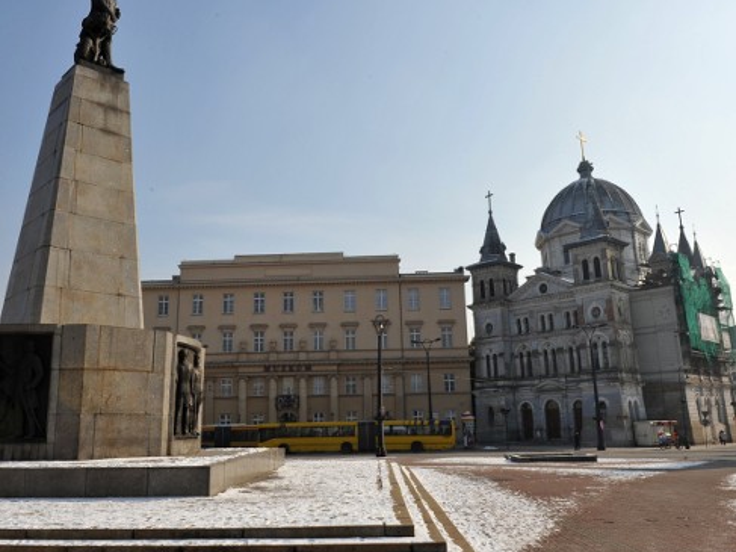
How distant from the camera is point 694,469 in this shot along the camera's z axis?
926 inches

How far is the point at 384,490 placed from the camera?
532 inches

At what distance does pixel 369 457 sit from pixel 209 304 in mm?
33903

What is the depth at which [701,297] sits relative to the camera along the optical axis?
7391cm

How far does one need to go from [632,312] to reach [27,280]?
6472cm

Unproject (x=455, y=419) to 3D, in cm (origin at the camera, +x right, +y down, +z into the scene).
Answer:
(766, 1255, 6048)

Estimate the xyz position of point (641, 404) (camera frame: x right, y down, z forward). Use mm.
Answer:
(25283, 11873, 64035)

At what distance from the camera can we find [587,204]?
80.0m

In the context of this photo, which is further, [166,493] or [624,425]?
[624,425]

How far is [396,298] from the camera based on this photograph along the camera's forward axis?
63208 mm

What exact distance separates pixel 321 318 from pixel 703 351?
39.6 metres

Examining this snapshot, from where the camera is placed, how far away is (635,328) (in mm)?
69405

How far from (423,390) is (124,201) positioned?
48301 mm

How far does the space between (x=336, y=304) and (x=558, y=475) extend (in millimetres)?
43213

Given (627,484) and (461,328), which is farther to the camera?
(461,328)

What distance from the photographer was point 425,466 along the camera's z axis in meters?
27.1

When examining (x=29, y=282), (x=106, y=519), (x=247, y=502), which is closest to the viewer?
(x=106, y=519)

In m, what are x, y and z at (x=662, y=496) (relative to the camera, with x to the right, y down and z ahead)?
(6.24, 4.67, 14.72)

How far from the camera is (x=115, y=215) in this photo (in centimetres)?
1528

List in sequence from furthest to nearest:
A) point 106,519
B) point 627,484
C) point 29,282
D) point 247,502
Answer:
point 627,484
point 29,282
point 247,502
point 106,519

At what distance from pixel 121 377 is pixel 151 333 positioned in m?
1.04

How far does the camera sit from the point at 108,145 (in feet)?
51.3

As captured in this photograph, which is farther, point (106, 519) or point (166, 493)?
point (166, 493)
